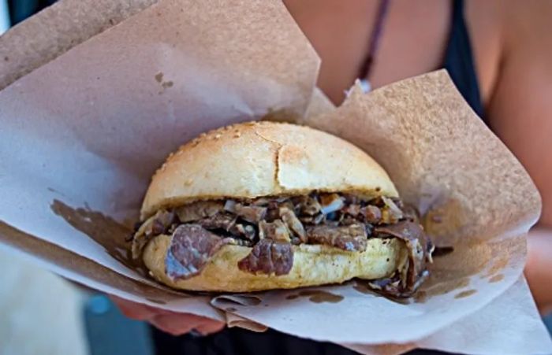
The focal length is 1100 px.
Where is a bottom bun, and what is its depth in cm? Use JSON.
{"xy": [299, 275], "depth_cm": 49.6}
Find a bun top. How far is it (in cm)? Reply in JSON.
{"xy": [264, 167], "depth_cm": 50.9}
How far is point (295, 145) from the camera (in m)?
0.526
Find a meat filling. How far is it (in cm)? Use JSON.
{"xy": [286, 232], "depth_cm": 49.5}
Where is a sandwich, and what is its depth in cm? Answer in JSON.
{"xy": [278, 216], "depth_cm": 50.3}
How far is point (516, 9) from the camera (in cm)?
63.2
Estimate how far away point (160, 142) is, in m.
0.574
